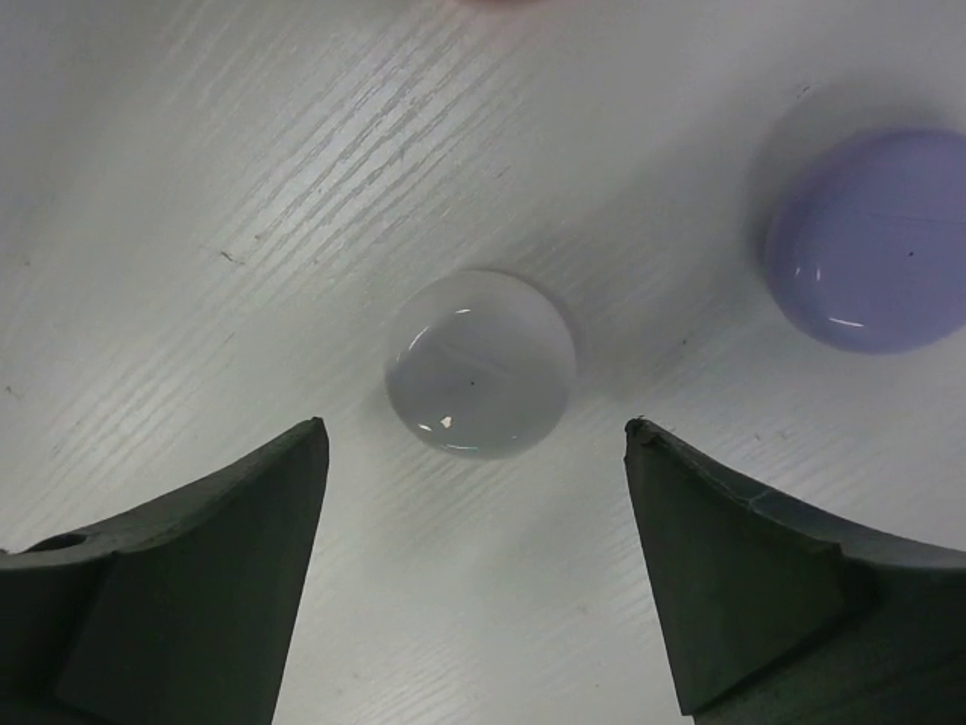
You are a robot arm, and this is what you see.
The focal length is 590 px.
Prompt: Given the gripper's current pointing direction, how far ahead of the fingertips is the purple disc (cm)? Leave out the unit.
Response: 1.5

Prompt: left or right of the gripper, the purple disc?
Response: right

